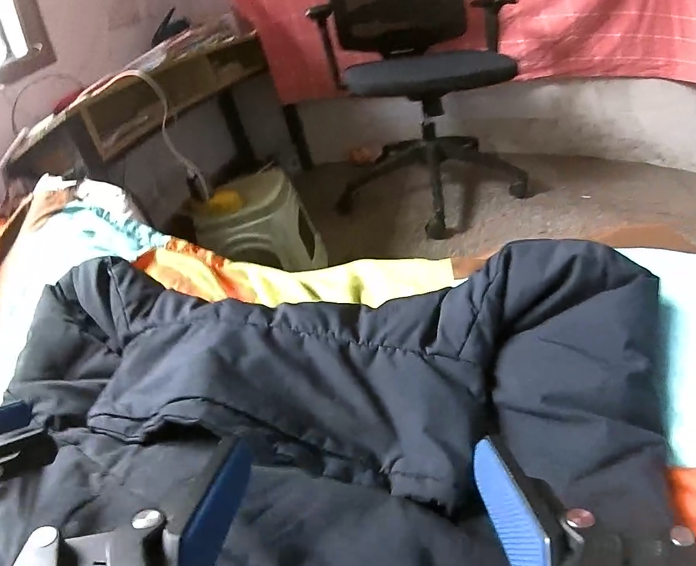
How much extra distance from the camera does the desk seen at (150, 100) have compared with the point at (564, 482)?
65.6 centimetres
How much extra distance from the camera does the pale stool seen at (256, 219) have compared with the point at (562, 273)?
62.7 centimetres
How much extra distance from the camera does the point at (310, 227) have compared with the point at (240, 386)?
85.2 centimetres
